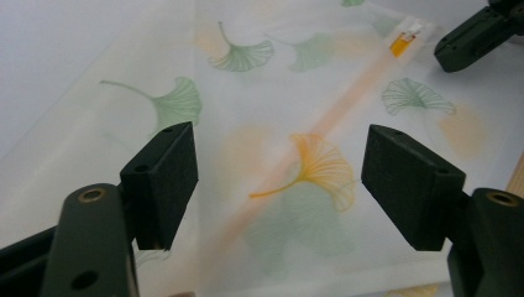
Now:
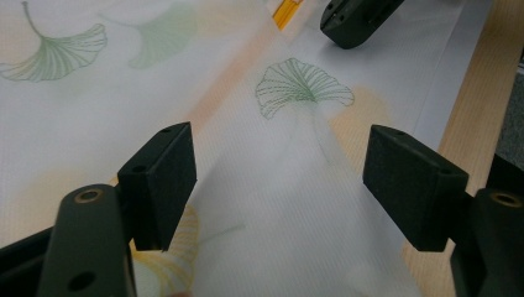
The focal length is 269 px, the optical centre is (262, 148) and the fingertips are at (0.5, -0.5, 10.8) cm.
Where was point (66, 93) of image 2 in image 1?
[250, 80]
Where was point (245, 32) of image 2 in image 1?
[369, 58]
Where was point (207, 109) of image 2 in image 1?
[346, 105]
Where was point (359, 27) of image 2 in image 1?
[465, 56]
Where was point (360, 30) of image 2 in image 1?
[466, 58]
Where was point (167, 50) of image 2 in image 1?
[315, 62]
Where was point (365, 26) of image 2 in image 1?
[471, 56]
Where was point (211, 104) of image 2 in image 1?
[350, 102]
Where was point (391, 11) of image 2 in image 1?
[493, 47]
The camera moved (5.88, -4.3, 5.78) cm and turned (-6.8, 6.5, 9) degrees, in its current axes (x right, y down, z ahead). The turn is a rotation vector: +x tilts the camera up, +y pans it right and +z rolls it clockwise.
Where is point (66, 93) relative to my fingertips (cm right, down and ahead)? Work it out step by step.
In image 1: (250, 80)
Lens distortion: small
Corrected for the turn = (250, 80) rotated by (6.8, -6.5, -9) degrees = (204, 49)
Parallax in x = 204 - 66 = 138 px
Pixels from centre = 204 - 262 = -58 px
Depth = (focal length * move right - pixels from centre * move ahead) / parallax = (269 * 5.88 - (-58) * 5.78) / 138 = (1581.72 - (-335.24)) / 138 = 1916.96 / 138 = 13.9 cm
Right of the camera = (x - centre x) * depth / focal length = (66 - 262) * 13.9 / 269 = -10.1 cm
Down from the camera = (y - centre y) * depth / focal length = (93 - 148) * 13.9 / 269 = -2.8 cm
Offset = (right, down, depth) - fingertips = (-10.1, -2.8, 13.9) - (0.5, -0.5, 10.8) = (-10.6, -2.3, 3.1) cm
Between the fingers? no
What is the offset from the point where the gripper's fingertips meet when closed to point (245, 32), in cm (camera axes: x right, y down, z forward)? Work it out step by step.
In image 1: (369, 58)
Lens distortion: small
Corrected for the turn = (369, 58) rotated by (6.8, -6.5, -9) degrees = (322, 11)
Parallax in x = 322 - 245 = 77 px
Pixels from centre = 322 - 262 = 60 px
Depth = (focal length * move right - pixels from centre * move ahead) / parallax = (269 * 5.88 - 60 * 5.78) / 77 = (1581.72 - 346.8) / 77 = 1234.92 / 77 = 16.0 cm
Right of the camera = (x - centre x) * depth / focal length = (245 - 262) * 16.0 / 269 = -1.0 cm
Down from the camera = (y - centre y) * depth / focal length = (32 - 148) * 16.0 / 269 = -6.9 cm
Offset = (right, down, depth) - fingertips = (-1.0, -6.9, 16.0) - (0.5, -0.5, 10.8) = (-1.5, -6.4, 5.2) cm
Between the fingers? no
